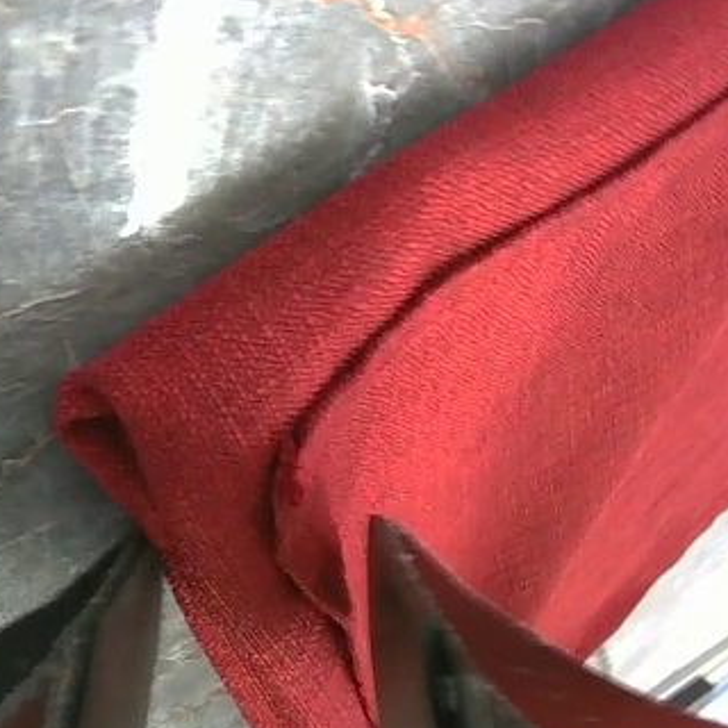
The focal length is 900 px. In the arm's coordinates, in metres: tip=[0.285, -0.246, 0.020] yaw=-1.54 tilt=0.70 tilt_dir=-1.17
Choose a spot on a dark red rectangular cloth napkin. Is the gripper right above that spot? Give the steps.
Dark red rectangular cloth napkin: at (533, 349)
Where the gripper would land: (257, 543)
Gap right in the picture ≈ 0.071 m
Gap up in the picture ≈ 0.010 m
Picture right, in the arm's axes = (cos(yaw), sin(yaw)) = (cos(-1.54), sin(-1.54)) = (0.031, -1.000)
Picture up, in the arm's axes = (-sin(yaw), cos(yaw)) = (1.000, 0.031)
Move = gap right * picture right + gap up * picture up = 0.071 * (0.031, -1.000) + 0.010 * (1.000, 0.031) = (0.012, -0.071) m
Goal = tip + move = (0.285, -0.246) + (0.012, -0.071) = (0.297, -0.317) m
Distance to move = sqrt(0.012^2 + (-0.071)^2) = 0.072 m
Lined up (within 0.02 m)? 0.072 >= 0.02, so no
